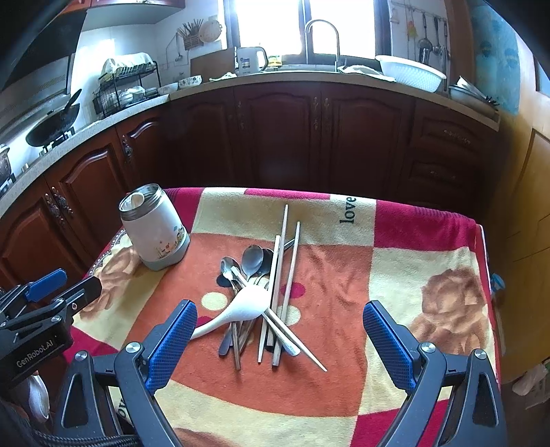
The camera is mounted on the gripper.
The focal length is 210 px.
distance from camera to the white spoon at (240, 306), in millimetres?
About 258 millimetres from the camera.

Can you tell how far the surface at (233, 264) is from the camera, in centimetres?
33 centimetres, roughly.

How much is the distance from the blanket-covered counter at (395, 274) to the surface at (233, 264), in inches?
It comes to 10 inches.

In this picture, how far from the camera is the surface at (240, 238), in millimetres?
Depth: 375 millimetres.

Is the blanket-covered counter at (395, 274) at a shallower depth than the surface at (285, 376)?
no

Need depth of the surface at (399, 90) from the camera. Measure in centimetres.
The camera is 59 centimetres from the surface at (399, 90).

